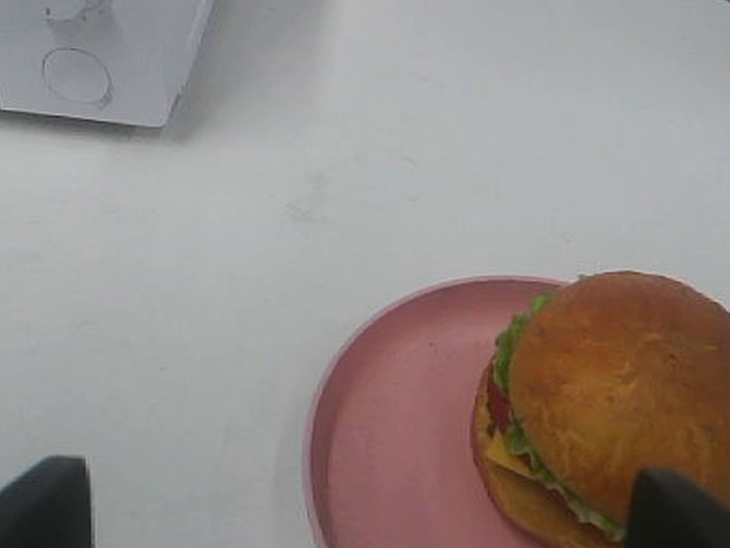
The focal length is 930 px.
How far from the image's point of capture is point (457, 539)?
0.37 m

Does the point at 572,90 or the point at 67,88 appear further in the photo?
the point at 572,90

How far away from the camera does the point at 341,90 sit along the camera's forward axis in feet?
1.90

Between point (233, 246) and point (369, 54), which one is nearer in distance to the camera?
point (233, 246)

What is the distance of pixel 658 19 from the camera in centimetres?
66.1

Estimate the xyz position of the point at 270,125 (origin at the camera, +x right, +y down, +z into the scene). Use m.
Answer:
(-0.055, -0.087, 0.549)

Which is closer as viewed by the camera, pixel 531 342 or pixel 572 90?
pixel 531 342

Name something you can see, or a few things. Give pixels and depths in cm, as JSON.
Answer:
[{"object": "burger", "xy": [630, 405], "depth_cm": 31.8}, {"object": "round pink plate", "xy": [397, 517], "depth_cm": 37.3}]

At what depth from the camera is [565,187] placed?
53.3cm

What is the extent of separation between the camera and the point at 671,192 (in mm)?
537

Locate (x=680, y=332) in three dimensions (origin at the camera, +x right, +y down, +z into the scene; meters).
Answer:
(0.112, 0.021, 0.332)

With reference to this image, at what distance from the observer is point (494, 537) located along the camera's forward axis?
371mm

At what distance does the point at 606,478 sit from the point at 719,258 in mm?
230

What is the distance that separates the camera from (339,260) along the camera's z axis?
479mm

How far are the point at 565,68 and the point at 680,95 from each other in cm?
7.5

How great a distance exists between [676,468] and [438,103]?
0.32 m

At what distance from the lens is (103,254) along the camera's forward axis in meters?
0.47

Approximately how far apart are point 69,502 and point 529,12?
23.87 inches
